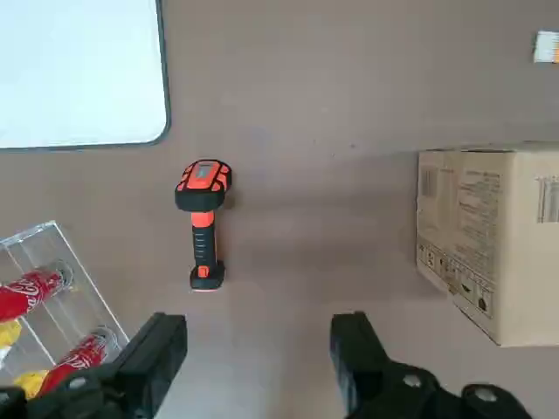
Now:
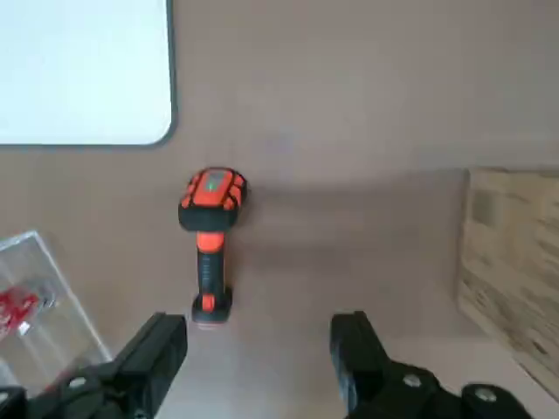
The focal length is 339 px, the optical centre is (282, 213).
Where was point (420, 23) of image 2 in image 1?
[370, 31]
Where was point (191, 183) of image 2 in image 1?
[185, 173]
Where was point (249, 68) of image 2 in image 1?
[229, 75]
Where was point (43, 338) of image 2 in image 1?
[63, 313]
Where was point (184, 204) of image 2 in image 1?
[179, 188]
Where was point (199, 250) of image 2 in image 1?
[193, 227]
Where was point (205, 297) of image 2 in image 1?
[201, 268]
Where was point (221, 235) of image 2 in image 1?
[211, 213]
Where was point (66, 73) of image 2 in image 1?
[76, 85]
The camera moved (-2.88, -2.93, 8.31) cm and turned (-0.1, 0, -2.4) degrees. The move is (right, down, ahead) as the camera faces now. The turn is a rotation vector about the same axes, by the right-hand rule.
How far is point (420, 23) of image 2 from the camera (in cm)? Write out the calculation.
In image 1: (370, 31)
Lens distortion: small
Corrected for the turn = (370, 31) rotated by (0.1, 0, 2.4) degrees = (378, 34)
Shift in x = 378 − 420 = -42 px
Pixels from centre = 378 − 282 = 96 px
Depth = (focal length × move right − pixels from centre × move ahead) / shift = (339 × (-2.88) − 96 × 8.31) / (-42) = (-976.32 − 797.76) / (-42) = -1774.08 / (-42) = 42.2 cm
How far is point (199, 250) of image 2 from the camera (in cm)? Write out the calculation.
In image 1: (193, 227)
Lens distortion: small
Corrected for the turn = (193, 227) rotated by (0.1, 0, 2.4) degrees = (193, 223)
Shift in y = 223 − 250 = -27 px
Pixels from centre = 223 − 213 = 10 px
Depth = (focal length × move down − pixels from centre × move ahead) / shift = (339 × (-2.93) − 10 × 8.31) / (-27) = (-993.27 − 83.1) / (-27) = -1076.37 / (-27) = 39.9 cm
